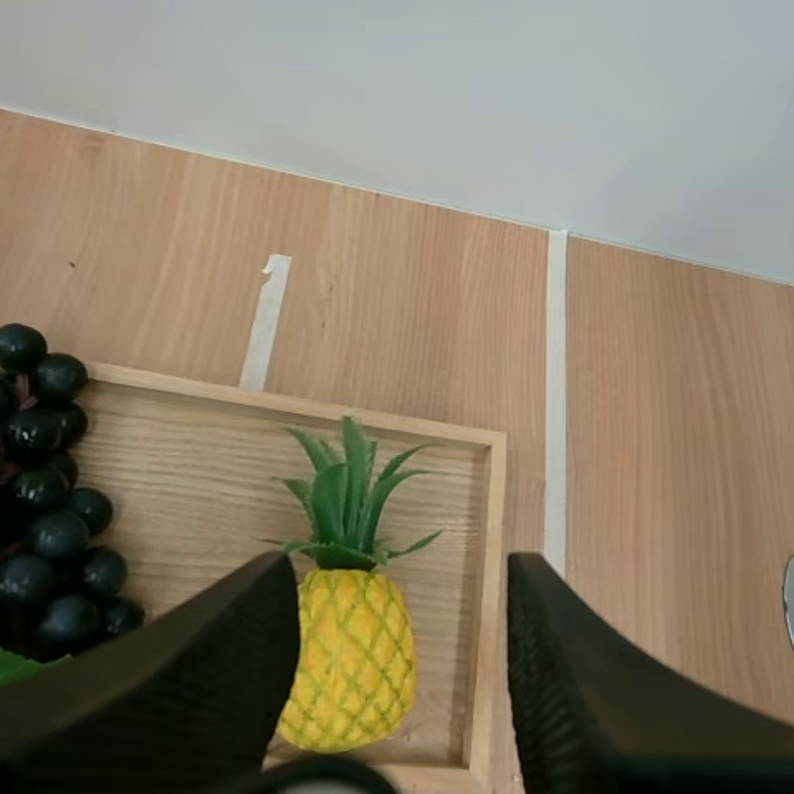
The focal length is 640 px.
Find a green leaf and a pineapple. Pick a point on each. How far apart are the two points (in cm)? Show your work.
Green leaf: pixel (330, 487), depth ≈ 25.4 cm
Pineapple: pixel (356, 677), depth ≈ 22.7 cm
Offset across the image ≈ 6.6 cm
Depth offset = 25.4 − 22.7 = 2.7 cm
Straight-line distance = √(offset across the image² + depth offset²) = √(6.6² + 2.7²) = 7.1 cm
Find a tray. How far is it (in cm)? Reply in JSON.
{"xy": [191, 455], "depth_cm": 29.8}
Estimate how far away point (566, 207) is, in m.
0.395
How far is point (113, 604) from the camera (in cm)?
24.9
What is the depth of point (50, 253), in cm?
32.6
